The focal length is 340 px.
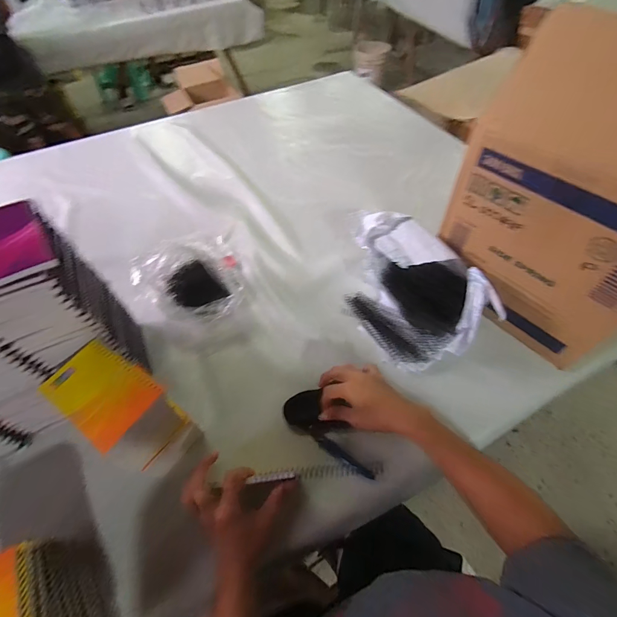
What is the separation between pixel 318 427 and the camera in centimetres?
49.2

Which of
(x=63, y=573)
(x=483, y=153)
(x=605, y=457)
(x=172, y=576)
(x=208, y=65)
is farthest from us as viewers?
(x=208, y=65)

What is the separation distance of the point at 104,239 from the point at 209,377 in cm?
42.0

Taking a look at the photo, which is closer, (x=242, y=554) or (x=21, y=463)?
(x=242, y=554)

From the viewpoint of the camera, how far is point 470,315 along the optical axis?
1.645 ft

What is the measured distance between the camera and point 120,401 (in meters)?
0.362

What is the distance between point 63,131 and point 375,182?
1.997 metres

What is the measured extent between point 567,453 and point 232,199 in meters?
1.340

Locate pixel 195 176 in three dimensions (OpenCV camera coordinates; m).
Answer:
(-0.287, -0.334, 0.863)

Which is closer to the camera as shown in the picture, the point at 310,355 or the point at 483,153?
the point at 483,153

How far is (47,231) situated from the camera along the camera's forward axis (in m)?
0.410

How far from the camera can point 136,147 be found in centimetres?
92.5

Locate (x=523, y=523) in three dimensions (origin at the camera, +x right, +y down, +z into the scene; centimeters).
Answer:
(21.4, 21.3, 33.9)

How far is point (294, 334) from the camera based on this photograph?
588mm

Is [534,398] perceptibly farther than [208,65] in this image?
No

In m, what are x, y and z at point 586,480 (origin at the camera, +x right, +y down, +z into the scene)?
(0.910, 0.564, 1.115)

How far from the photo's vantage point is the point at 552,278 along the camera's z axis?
18.12 inches

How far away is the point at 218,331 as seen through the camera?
1.954ft

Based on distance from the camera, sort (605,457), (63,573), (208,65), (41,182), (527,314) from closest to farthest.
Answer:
1. (63,573)
2. (527,314)
3. (41,182)
4. (605,457)
5. (208,65)

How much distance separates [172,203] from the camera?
83.7 cm

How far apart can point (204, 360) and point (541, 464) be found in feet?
3.938

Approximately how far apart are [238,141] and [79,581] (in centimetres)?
104.0

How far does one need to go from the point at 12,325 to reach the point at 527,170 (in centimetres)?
61.5
